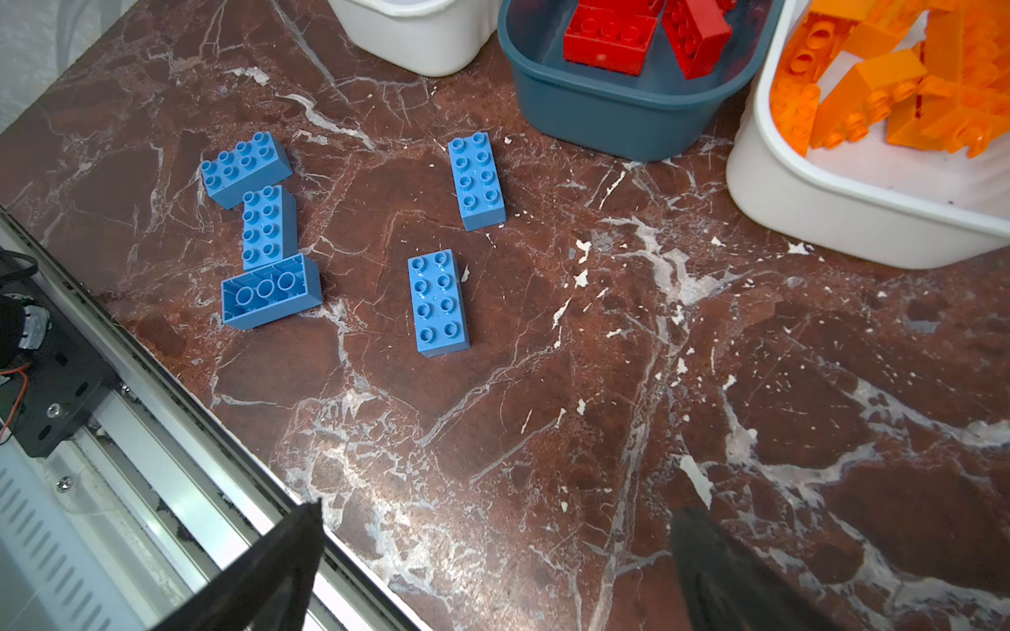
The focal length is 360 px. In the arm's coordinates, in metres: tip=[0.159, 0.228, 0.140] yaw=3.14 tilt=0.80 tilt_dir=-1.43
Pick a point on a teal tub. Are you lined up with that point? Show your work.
Teal tub: pixel (621, 121)
Where the gripper would land if it went straight down: (520, 477)
Error right in the picture ≈ 0.077 m
Error up in the picture ≈ 0.202 m
Picture right, in the arm's axes = (cos(yaw), sin(yaw)) = (cos(3.14), sin(3.14)) = (-1.000, 0.002)
Picture up, in the arm's axes = (-sin(yaw), cos(yaw)) = (-0.002, -1.000)
Move = error right × picture right + error up × picture up = 0.077 × (-1.000, 0.002) + 0.202 × (-0.002, -1.000) = (-0.077, -0.202) m
New position = tip + move = (0.159, 0.228) + (-0.077, -0.202) = (0.082, 0.026) m
Distance to move = √((-0.077)² + (-0.202)²) = 0.216 m
Lined up (within 0.02 m)? 0.216 ≥ 0.02, so no
